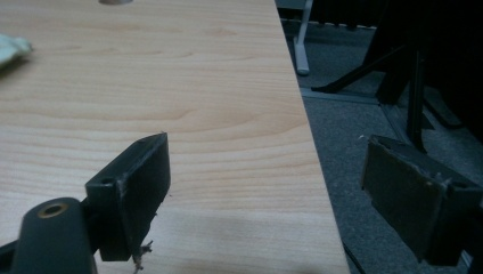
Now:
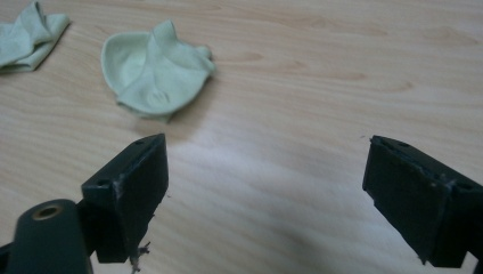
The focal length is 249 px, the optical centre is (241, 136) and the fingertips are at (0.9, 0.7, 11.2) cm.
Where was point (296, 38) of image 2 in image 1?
[113, 36]
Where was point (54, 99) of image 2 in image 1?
out of view
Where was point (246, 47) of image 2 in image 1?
[68, 42]
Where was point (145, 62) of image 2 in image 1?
out of view
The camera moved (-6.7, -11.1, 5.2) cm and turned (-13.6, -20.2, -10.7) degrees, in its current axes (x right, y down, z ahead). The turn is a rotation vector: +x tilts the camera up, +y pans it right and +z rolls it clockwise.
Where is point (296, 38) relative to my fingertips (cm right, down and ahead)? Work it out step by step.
Match in image 1: (113, 36)
Lens distortion: small
With the camera's turn undone = (113, 36) rotated by (13.6, 20.2, 10.7) degrees = (227, -42)
Shift in y = -42 - 38 = -80 px
Pixels from centre = -42 - 136 = -178 px
Depth = (focal length * move down - pixels from centre * move ahead) / shift = (249 * (-11.1) - (-178) * 5.2) / (-80) = (-2763.9 - (-925.6)) / (-80) = -1838.3 / (-80) = 23.0 cm
Right of the camera: about 5.2 cm
Down from the camera: about -9.1 cm
Offset = (right, down, depth) - fingertips = (5.2, -9.1, 23.0) - (0.9, 0.7, 11.2) = (4.3, -9.8, 11.8) cm
Is that point where the fingertips would close? no
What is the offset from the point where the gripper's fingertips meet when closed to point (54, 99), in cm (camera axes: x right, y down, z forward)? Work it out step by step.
Match in image 1: out of view, so can't triangulate
Depth by eye: about 21.1 cm
Right of the camera: about -16.1 cm
Down from the camera: about -3.2 cm
Offset = (right, down, depth) - fingertips = (-16.1, -3.2, 21.1) - (0.9, 0.7, 11.2) = (-17.0, -3.9, 9.9) cm
Is that point where the fingertips would close? no
